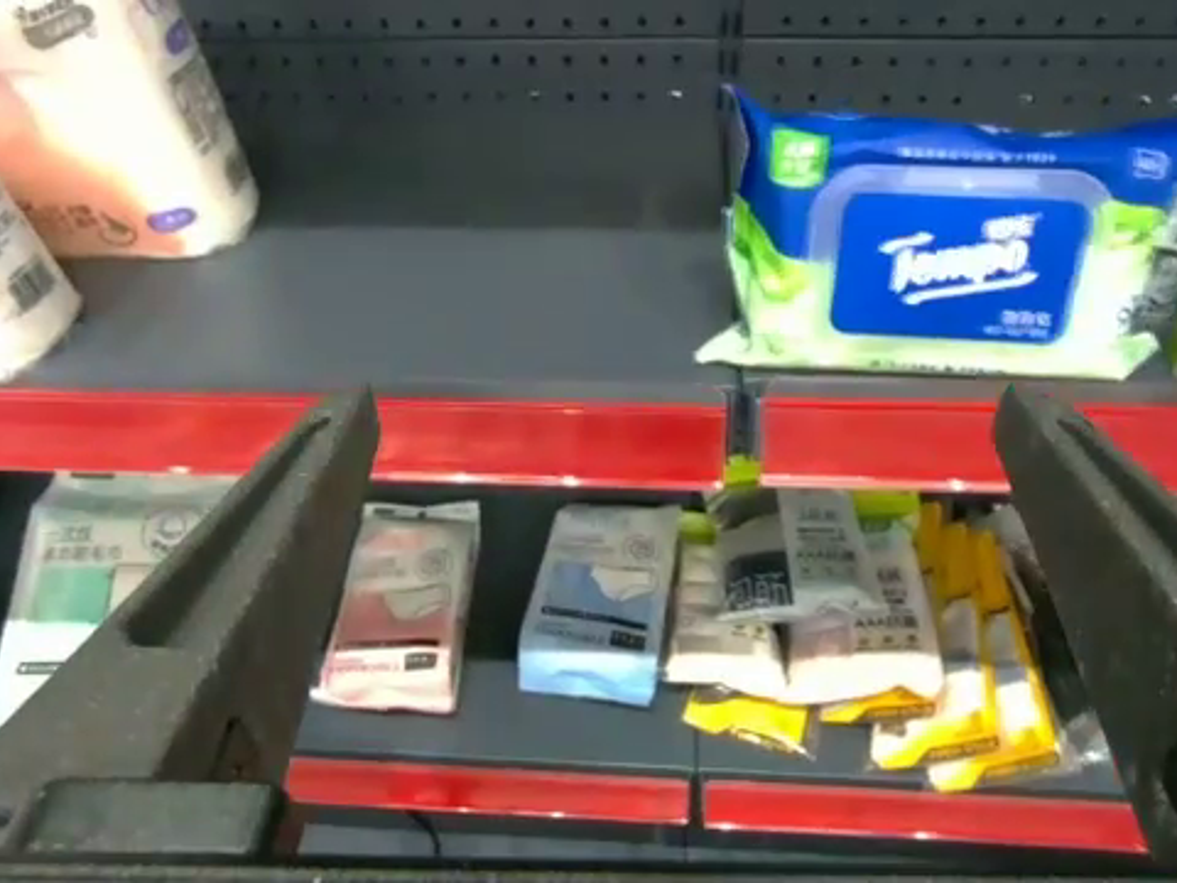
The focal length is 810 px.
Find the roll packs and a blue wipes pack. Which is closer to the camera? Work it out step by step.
Roll packs: at (50, 148), depth ≈ 40.9 cm
Blue wipes pack: at (955, 234), depth ≈ 31.8 cm
Depths: 31.8 < 40.9
Closer to the camera: blue wipes pack
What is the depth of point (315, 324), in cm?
40.8
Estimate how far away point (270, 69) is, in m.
0.567
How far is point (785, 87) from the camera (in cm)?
55.8
